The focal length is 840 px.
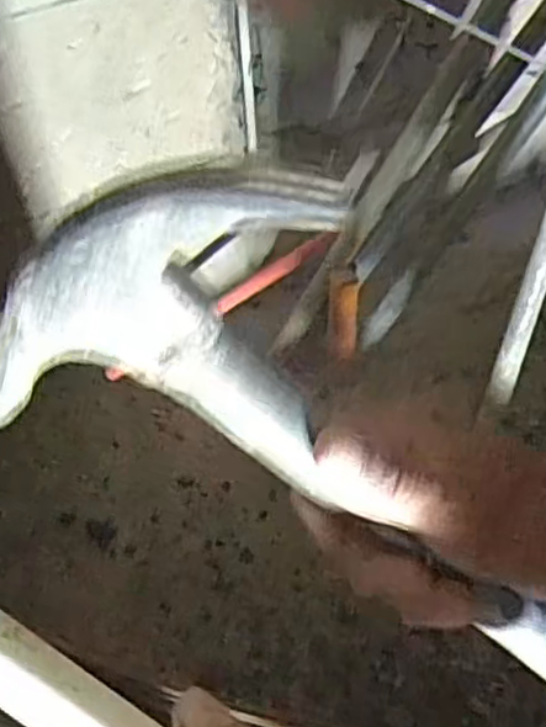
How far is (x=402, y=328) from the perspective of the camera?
6.170ft

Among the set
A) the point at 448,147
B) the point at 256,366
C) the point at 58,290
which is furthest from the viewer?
the point at 448,147

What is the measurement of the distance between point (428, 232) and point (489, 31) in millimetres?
488

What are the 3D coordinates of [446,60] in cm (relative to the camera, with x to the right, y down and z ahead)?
(35.8, -62.5, 173.2)

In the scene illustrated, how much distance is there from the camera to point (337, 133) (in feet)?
5.923

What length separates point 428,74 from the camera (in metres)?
1.780

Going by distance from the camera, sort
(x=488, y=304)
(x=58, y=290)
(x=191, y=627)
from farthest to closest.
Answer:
(x=488, y=304), (x=191, y=627), (x=58, y=290)

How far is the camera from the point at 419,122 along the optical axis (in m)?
1.538

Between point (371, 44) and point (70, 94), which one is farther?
point (371, 44)

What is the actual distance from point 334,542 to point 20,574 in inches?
49.26

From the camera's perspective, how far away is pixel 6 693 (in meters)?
0.296

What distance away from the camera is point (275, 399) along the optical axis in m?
0.266

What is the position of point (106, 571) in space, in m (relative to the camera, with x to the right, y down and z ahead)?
(-0.285, 0.355, 1.442)

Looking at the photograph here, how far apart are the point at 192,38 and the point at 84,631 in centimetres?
105.7

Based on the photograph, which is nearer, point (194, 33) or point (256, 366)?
point (256, 366)

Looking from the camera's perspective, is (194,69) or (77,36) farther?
(194,69)

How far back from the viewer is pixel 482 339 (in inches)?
73.07

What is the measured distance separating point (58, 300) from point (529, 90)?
1382 mm

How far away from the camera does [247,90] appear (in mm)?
1661

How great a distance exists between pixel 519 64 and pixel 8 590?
1.227m

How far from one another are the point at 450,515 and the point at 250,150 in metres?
1.519

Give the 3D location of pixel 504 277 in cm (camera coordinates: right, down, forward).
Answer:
(49.4, -18.3, 180.9)

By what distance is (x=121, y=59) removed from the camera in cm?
147.6
